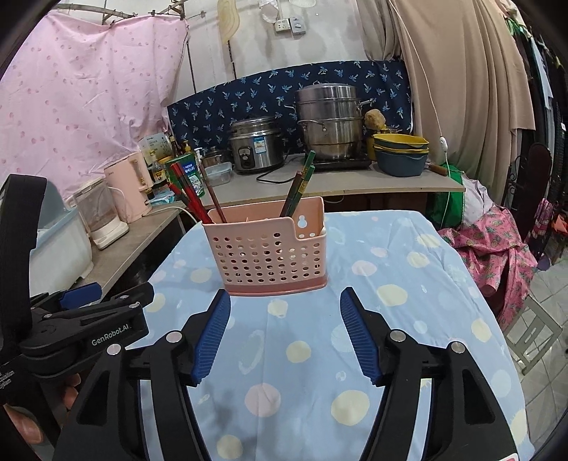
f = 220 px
[request] How far from the pink perforated utensil holder @ (272, 248) is the point at (323, 260) (inches)? Just the number.
[reply] 3.4
[request] So how far away from us is the point at (178, 255) in this picture (inches)? Just the number.
[reply] 20.1
[request] Is the blue dotted tablecloth @ (408, 284) farther from the camera than the point at (258, 343), or is it the other way around?
[reply] blue dotted tablecloth @ (408, 284)
[request] Estimate how far the point at (178, 255) lies from the blue dotted tablecloth @ (408, 284) in the physical scene. Use inches. Just the number.
[reply] 20.5
